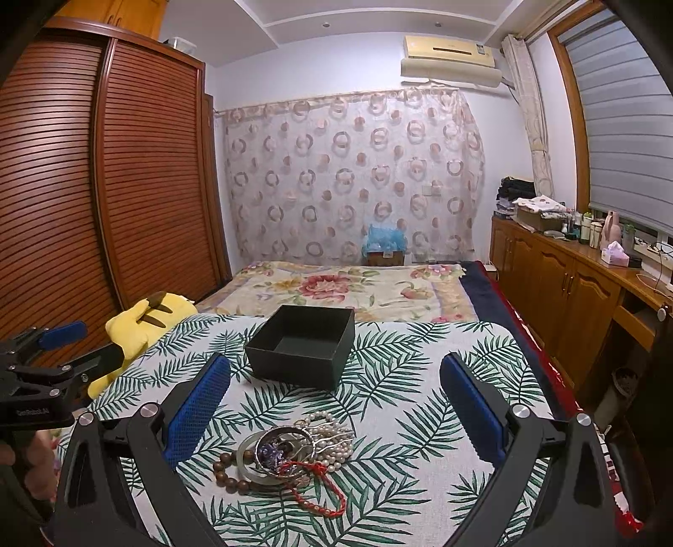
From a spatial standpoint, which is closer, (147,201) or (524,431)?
(524,431)

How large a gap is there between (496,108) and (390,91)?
3.184ft

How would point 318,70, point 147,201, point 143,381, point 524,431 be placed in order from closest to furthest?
point 524,431, point 143,381, point 147,201, point 318,70

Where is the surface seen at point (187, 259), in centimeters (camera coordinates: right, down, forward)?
(-78.7, -12.9, 121.6)

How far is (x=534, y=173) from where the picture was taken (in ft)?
4.82

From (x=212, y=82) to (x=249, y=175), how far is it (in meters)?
1.20

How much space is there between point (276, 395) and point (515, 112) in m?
2.67

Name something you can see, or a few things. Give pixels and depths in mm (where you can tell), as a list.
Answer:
- leaf-print tablecloth (420, 420): 238 mm
- red cord bracelet (319, 492)
- wooden cabinet (571, 289)
- pearl string (332, 433)

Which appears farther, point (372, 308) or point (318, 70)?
point (318, 70)

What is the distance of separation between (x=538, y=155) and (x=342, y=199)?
5.646 ft

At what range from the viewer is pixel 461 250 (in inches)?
81.04

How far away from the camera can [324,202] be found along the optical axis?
215.9cm

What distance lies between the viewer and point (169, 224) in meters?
1.06

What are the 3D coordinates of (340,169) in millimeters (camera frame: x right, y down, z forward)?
(47, -964, 2040)

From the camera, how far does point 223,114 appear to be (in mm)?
1953

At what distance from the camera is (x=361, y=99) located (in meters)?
1.77

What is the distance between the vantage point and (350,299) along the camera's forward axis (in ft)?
3.85

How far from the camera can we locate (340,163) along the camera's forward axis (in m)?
2.02
